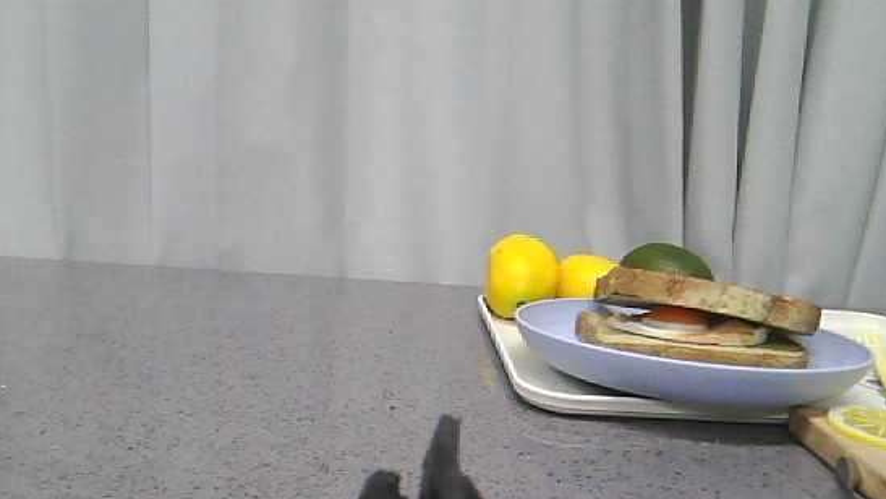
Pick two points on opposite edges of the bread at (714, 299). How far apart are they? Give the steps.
Actual span: about 14.1 cm
Opposite edges: (596, 281), (820, 316)
Apparent span = sqrt((820 - 596)^2 + (316 - 281)^2) = 227 px
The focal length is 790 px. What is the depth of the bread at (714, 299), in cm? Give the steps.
Distance = focal length * actual span / apparent span = 790 * 14.1 / 227 = 49.1 cm
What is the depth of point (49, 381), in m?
0.466
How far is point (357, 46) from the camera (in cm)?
71.9
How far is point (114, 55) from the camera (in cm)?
70.3
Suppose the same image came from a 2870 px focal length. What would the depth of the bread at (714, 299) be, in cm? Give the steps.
Distance = focal length * actual span / apparent span = 2870 * 14.1 / 227 = 178.3 cm
